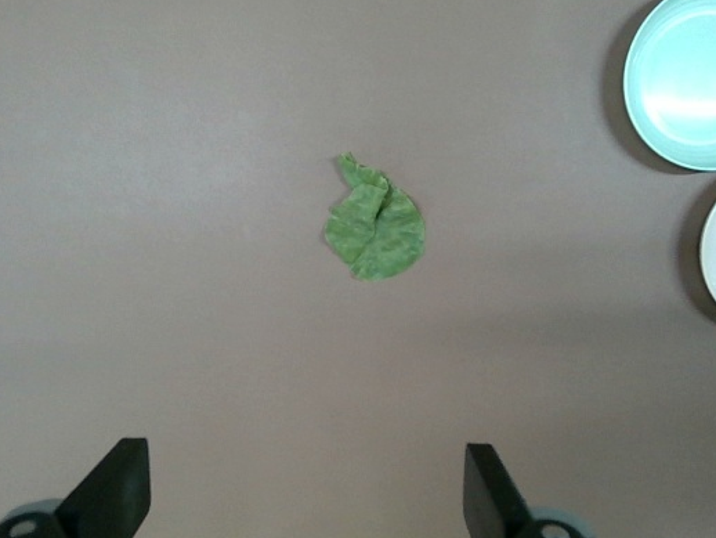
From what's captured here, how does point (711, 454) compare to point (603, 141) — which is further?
point (711, 454)

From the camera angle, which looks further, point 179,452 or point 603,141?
point 179,452

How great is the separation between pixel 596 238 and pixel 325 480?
1.426ft

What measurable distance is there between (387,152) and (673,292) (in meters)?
0.370

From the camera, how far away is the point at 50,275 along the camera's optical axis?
24.69 inches

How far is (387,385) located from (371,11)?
16.79 inches

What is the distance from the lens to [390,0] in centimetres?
58.4

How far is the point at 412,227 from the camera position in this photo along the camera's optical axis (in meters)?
0.615

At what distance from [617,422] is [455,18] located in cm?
50.7

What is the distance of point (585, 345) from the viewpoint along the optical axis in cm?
63.9

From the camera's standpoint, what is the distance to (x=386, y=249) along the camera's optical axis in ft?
2.037

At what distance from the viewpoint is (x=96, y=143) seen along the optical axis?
60.5cm

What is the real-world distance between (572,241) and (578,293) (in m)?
0.062

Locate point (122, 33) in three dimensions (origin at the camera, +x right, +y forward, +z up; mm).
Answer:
(-264, 588, 264)

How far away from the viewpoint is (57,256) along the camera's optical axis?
0.624m

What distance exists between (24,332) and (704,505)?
2.819 ft

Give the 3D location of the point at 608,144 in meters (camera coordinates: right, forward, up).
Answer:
(0.281, 0.606, 0.140)

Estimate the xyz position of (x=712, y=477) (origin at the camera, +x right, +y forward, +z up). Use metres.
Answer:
(0.432, 0.662, -0.254)

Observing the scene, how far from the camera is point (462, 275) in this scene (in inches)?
24.69

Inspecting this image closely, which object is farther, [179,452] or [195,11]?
[179,452]

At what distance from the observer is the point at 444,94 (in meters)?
0.598
